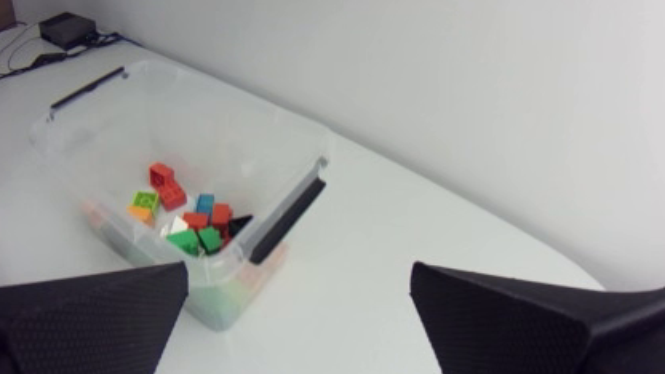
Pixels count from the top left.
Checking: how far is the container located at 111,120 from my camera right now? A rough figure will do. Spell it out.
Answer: fifteen inches
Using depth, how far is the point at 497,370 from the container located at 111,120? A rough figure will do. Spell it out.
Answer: eighteen inches
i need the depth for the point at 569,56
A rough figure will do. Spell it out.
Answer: fifteen inches
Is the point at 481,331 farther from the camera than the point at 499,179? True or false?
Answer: false
